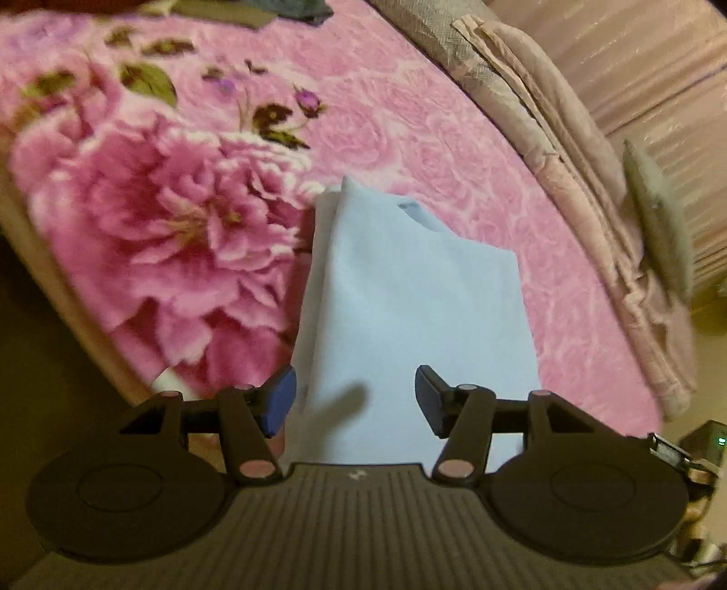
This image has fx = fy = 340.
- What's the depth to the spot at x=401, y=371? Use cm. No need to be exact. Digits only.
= 20
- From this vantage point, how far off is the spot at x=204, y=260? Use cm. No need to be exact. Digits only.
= 21
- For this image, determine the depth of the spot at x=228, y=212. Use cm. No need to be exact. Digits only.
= 23
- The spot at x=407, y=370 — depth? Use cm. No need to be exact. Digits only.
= 21
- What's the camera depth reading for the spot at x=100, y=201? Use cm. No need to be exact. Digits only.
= 17
